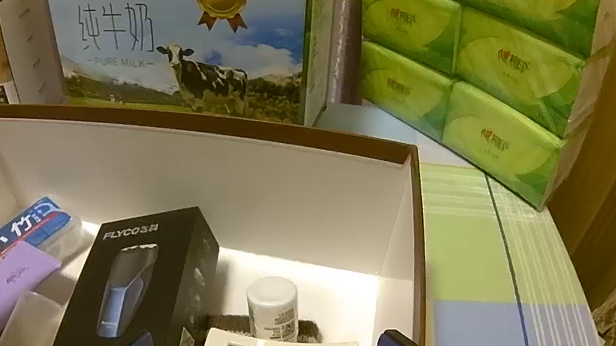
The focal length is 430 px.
Does a 1.1 centimeters opening suffice to grasp the small white bottle near column 271, row 298 across its width? True or false? False
What's the distance from my viewpoint to the black carton? Relative to the camera, the black carton sits at a depth of 23 centimeters.
